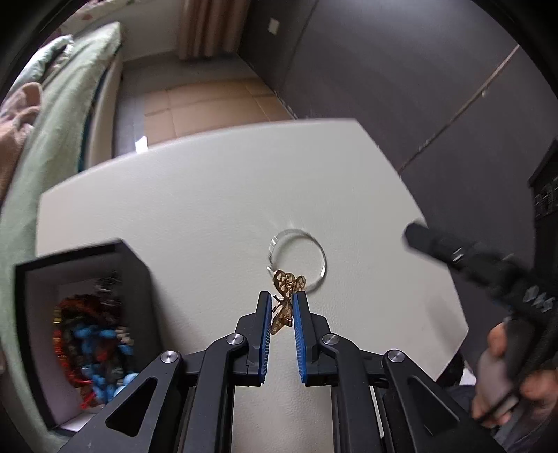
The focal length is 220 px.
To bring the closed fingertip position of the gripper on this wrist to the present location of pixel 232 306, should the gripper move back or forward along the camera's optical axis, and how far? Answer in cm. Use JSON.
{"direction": "forward", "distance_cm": 1.9}

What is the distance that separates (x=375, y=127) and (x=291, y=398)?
73.6cm

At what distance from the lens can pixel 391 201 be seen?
0.23 meters

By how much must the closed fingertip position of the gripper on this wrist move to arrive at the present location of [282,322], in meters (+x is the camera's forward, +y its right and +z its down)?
(0.020, 0.001, 0.025)

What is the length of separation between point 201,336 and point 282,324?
0.06 metres

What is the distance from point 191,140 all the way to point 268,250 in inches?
5.54

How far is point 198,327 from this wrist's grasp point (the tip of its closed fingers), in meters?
0.07

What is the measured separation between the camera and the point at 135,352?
0.237 feet

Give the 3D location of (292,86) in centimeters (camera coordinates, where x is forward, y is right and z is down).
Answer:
(83.4, 5.7, -75.2)

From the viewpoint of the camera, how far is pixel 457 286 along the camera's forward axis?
0.48 meters

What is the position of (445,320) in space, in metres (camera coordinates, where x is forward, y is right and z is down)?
(0.196, 0.206, 0.097)

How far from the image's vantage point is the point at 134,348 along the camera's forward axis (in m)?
0.07

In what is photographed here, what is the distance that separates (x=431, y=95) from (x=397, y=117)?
0.468 feet

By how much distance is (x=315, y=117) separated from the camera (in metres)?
0.80

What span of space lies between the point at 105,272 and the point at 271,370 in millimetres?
138

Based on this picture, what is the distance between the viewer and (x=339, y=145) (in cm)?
24.5

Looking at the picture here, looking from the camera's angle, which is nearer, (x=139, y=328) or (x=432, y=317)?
(x=139, y=328)

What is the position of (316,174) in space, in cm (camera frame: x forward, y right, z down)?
(21.7, 3.8, -7.2)

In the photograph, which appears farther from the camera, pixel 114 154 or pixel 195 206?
pixel 114 154

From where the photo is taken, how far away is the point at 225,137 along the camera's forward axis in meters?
0.20

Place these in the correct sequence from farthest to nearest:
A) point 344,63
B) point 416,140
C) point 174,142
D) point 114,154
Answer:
point 114,154 > point 344,63 > point 416,140 > point 174,142

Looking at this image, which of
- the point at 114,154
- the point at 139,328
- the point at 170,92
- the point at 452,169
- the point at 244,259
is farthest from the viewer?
the point at 170,92

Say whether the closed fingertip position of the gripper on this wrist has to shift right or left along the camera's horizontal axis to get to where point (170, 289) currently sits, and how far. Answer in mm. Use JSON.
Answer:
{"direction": "left", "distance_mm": 81}

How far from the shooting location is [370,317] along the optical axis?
0.578ft

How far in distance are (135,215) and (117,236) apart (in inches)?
0.96

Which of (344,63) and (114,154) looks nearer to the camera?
(344,63)

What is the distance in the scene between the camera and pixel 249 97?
0.91 meters
